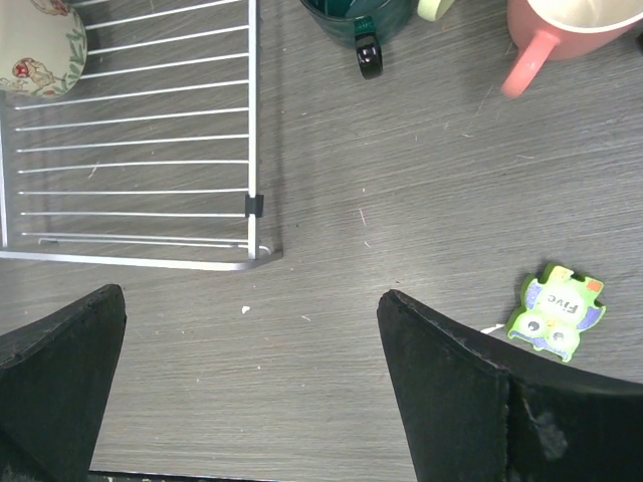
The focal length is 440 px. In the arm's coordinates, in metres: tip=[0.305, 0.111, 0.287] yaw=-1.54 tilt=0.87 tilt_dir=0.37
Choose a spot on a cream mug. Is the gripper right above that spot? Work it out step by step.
Cream mug: pixel (5, 44)
Spot straight below the gripper: (364, 247)
Gap right in the image ≈ -0.273 m
Gap up in the image ≈ 0.169 m
Image right, in the arm's axes = (cos(yaw), sin(yaw)) = (cos(-1.54), sin(-1.54)) = (0.031, -1.000)
Image up, in the arm's axes = (-sin(yaw), cos(yaw)) = (1.000, 0.031)
Move = gap right × image right + gap up × image up = -0.273 × (0.031, -1.000) + 0.169 × (1.000, 0.031) = (0.161, 0.278) m
New position = tip + move = (0.305, 0.111) + (0.161, 0.278) = (0.466, 0.389) m
Length of the move = √(0.161² + 0.278²) = 0.321 m
Lined up (within 0.02 m)? 0.321 ≥ 0.02, so no
